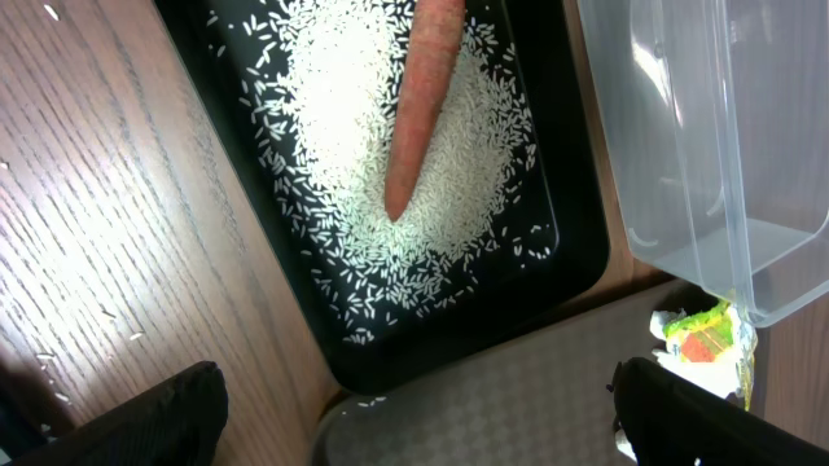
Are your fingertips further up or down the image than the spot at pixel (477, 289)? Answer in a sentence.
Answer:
In the image, the fingertips appear further down.
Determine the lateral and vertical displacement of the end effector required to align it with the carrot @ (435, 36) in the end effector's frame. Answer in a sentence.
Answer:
Along its own axes, the gripper should go toward the carrot by 9mm right and 68mm up.
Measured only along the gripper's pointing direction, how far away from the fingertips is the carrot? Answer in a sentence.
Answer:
In the pointing direction, the distance still to close between the jaws and the carrot is 167mm.
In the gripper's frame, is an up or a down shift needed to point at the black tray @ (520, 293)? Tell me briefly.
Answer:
Shift down.
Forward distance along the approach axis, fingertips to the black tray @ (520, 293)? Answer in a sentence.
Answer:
Moving straight along its axis, the tool tip reaches the level of the black tray after 175mm.
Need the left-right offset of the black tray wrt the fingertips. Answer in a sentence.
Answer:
The left/right gap between the gripper fingers and the black tray measures 71mm right.
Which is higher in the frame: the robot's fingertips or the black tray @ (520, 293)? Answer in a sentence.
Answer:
The black tray @ (520, 293) is higher in the frame.
